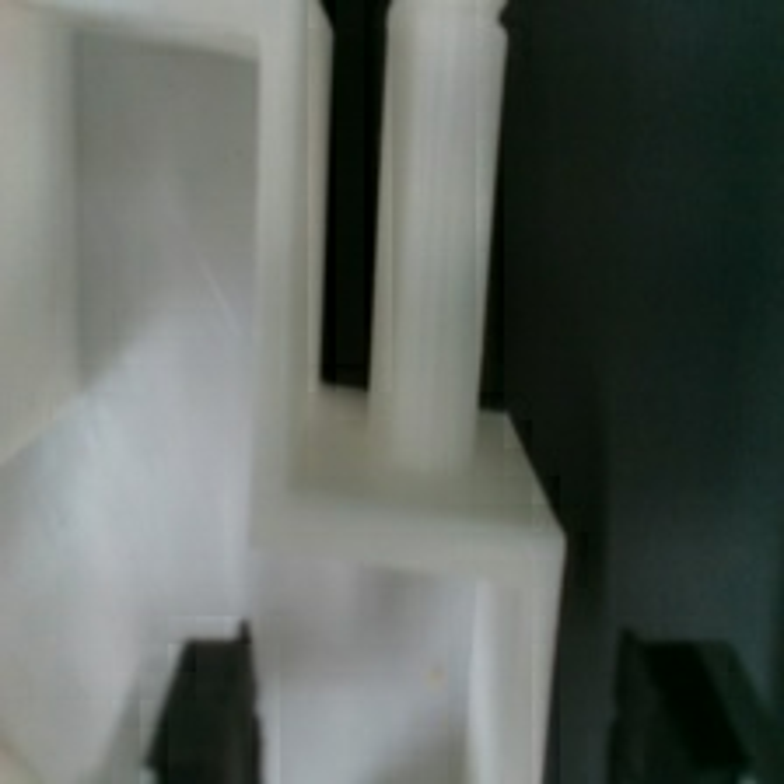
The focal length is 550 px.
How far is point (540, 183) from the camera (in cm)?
8.5
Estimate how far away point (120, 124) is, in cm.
8.1
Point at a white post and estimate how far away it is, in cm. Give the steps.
Location: (439, 215)
Edge pixels: (381, 232), (489, 237)
Size in pixels = sqrt((489 - 381)^2 + (237 - 232)^2) = 108 px
True size: about 1.4 cm
Distance from the camera = focal length * true size / size in pixels = 550 * 1.4 / 108 = 7.1 cm
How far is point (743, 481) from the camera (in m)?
0.09
